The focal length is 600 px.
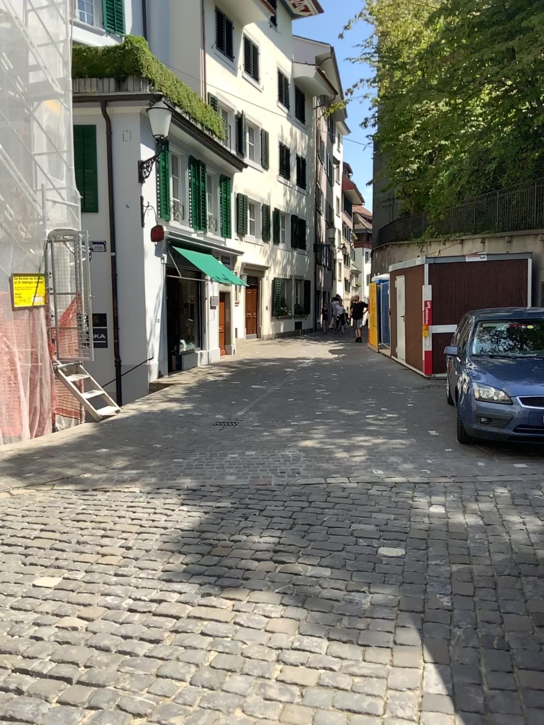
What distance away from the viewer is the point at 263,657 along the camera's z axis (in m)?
2.67

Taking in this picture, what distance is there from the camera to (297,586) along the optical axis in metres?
3.35

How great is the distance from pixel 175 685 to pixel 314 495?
103 inches

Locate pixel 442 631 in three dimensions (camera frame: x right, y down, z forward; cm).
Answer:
(80, 129, 286)

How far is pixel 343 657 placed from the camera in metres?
2.66

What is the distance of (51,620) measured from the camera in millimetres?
3037

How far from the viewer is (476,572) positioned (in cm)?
348

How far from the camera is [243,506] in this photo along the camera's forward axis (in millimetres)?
4715

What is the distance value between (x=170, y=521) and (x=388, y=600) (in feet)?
6.17

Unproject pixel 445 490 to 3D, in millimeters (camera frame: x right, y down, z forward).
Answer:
(1423, 1075, 4996)

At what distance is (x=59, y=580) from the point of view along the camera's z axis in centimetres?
350

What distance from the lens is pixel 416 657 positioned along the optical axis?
2.65 meters

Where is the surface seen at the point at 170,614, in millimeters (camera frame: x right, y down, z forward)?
(-522, 1288, 3051)

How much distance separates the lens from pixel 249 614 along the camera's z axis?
3.04 m
